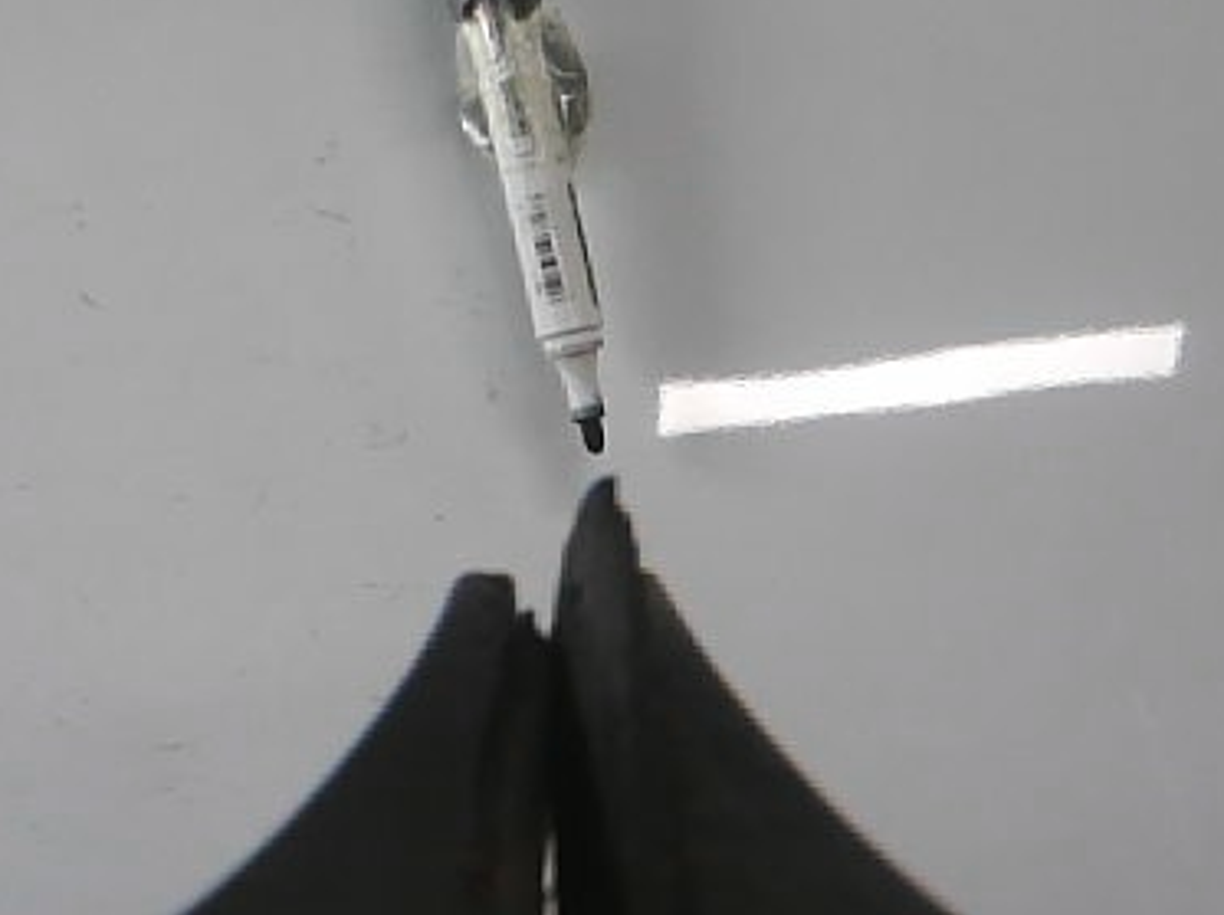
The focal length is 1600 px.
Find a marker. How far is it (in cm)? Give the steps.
Location: (523, 132)
Endpoints: (481, 149), (585, 132)
Apparent span = sqrt((585 - 481)^2 + (149 - 132)^2) = 105 px
Actual span: about 2.3 cm
Distance = focal length * actual span / apparent span = 1600 * 2.3 / 105 = 35.0 cm
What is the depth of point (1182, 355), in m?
0.36
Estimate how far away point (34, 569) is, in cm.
35.2
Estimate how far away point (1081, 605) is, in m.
0.35
